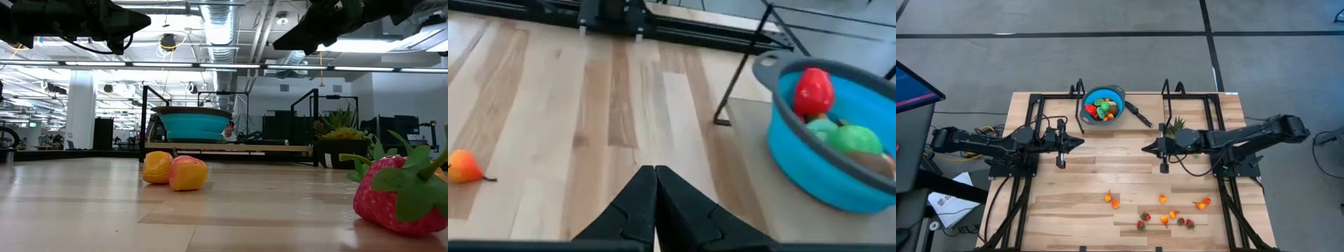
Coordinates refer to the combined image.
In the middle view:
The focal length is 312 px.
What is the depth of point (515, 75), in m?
0.463
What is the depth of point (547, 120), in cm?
40.7
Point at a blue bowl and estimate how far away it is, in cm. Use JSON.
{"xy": [846, 158], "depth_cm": 25.3}
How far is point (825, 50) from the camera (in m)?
2.801
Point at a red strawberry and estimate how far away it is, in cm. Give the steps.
Location: (813, 92)
Edge pixels: (814, 67), (814, 117)
Size in pixels = 117 − 67 = 50 px
Physical size ≈ 5.9 cm
Distance = focal length × physical size ÷ size in pixels = 312 × 5.9 ÷ 50 = 36.8 cm
